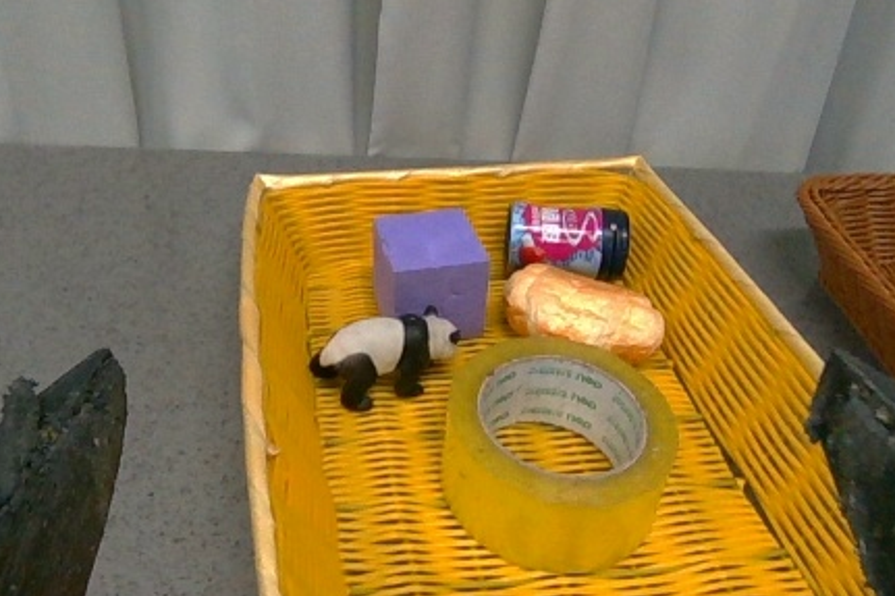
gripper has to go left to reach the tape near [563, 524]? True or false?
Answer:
False.
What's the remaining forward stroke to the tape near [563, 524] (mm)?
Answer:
To be level with the tape near [563, 524], the gripper must still advance 174 mm.
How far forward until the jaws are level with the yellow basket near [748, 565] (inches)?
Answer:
The fingertips would draw even with the yellow basket near [748, 565] after a forward move of 7.1 in.
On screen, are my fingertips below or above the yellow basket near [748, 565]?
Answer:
The fingertips appear above the yellow basket near [748, 565] in the 2D image.
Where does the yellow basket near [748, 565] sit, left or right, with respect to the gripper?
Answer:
To grasp the yellow basket near [748, 565], the jaws have to slide right.
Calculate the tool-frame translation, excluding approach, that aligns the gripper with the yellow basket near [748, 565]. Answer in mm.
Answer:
The alignment correction needed for the yellow basket near [748, 565] in the gripper frame is 164 mm right and 270 mm down.
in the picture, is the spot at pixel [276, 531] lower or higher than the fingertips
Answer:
The spot at pixel [276, 531] is lower in the picture.
